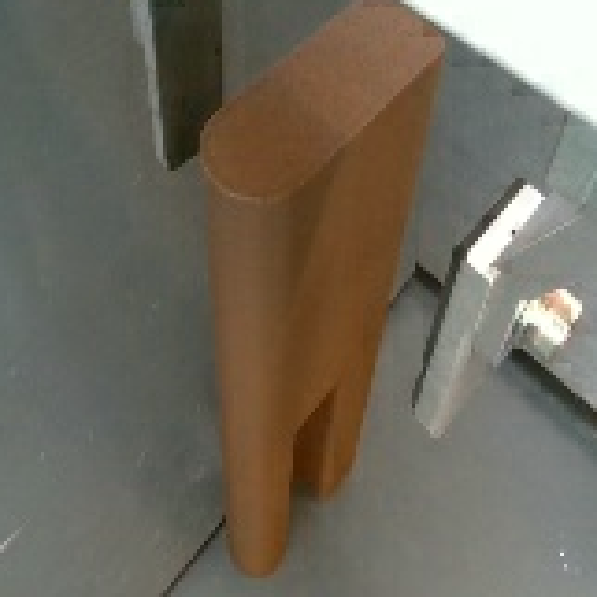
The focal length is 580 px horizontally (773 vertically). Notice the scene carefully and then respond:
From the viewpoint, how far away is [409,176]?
0.509ft

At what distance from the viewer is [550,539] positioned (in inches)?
9.47

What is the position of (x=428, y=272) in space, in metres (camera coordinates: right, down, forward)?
(0.067, -0.010, 0.307)

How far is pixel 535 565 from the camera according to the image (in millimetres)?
235

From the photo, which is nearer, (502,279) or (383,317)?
(502,279)

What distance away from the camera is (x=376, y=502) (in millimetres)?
243

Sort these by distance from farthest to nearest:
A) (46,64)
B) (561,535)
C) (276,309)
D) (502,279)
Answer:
(561,535) → (46,64) → (276,309) → (502,279)

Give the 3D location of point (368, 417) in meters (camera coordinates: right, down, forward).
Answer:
(0.032, 0.041, 0.264)

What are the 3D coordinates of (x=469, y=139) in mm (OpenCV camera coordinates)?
(82, -57, 292)

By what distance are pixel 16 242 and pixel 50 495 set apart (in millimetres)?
63

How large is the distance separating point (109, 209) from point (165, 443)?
2.61 inches

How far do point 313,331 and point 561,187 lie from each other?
6.4 centimetres

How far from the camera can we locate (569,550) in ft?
0.78

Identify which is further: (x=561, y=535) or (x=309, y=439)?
(x=561, y=535)

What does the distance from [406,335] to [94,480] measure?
0.518 ft

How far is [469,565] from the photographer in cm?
23.3

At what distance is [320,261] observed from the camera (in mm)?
133

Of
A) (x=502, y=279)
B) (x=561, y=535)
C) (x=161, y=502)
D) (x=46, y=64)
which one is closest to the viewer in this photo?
(x=502, y=279)

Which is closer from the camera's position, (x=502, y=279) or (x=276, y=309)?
(x=502, y=279)

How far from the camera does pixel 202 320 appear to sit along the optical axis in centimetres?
22.3

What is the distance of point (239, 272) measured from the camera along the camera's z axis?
0.400ft

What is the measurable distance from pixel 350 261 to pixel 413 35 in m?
0.04

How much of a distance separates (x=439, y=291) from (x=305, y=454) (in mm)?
112
